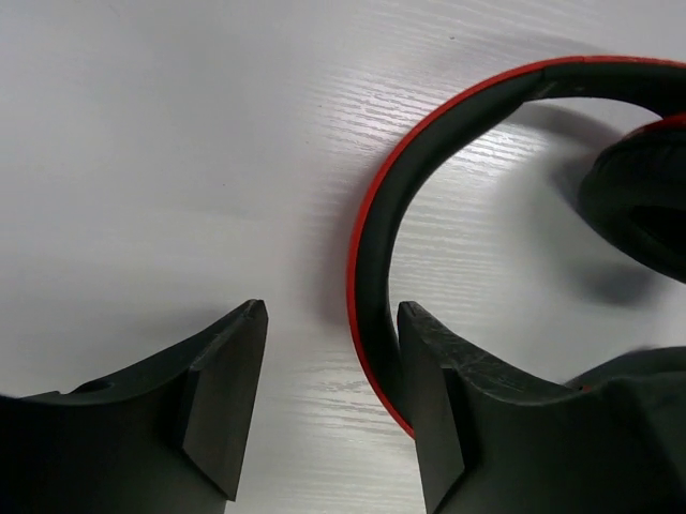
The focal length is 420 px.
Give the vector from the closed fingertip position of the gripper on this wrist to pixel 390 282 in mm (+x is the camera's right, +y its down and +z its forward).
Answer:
(26, -8, 39)

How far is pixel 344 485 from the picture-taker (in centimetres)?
19.6

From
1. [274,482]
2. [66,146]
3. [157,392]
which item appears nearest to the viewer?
[157,392]

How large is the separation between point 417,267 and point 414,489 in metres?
0.109

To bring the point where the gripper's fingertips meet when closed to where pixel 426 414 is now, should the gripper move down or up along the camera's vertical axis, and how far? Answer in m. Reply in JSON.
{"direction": "down", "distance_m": 0.022}

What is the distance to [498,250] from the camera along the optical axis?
194mm

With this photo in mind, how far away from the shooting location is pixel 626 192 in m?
0.156

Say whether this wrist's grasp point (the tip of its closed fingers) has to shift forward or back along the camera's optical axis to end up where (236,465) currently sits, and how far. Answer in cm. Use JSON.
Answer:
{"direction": "back", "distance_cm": 3.3}

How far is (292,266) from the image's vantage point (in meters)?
0.182

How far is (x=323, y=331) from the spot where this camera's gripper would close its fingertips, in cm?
4.1

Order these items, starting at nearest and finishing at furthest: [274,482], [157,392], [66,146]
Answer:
[157,392] → [66,146] → [274,482]

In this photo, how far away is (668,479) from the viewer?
0.033 metres

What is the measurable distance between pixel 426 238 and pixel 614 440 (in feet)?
0.501

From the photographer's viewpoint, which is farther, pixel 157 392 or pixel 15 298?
pixel 15 298

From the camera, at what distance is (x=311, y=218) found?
18.1 cm

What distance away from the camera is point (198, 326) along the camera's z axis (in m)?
0.180

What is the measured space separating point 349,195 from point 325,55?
5.9cm

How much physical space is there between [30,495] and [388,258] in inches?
5.65

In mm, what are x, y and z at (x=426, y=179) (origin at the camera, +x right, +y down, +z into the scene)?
(35, -36, 182)

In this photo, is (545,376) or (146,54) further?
(545,376)

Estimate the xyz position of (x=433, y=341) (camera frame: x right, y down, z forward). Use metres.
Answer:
(0.022, 0.019, 0.104)

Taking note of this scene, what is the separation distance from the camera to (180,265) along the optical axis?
6.94 inches

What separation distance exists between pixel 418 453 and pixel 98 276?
0.143 metres

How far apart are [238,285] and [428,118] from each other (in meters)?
0.108

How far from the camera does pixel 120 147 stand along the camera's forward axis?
16.8cm

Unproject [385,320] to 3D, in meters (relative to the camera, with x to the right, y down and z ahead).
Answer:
(0.016, 0.024, 0.172)

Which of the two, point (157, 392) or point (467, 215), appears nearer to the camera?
point (157, 392)
